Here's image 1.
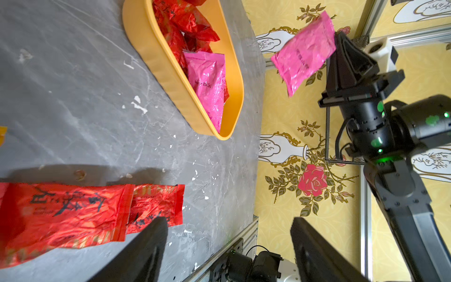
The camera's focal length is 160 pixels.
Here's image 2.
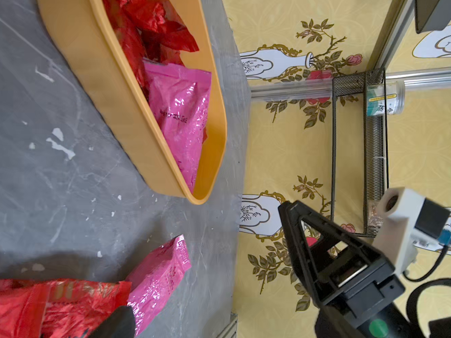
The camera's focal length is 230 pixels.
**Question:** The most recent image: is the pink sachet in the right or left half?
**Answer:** left

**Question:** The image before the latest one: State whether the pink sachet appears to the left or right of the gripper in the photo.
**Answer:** right

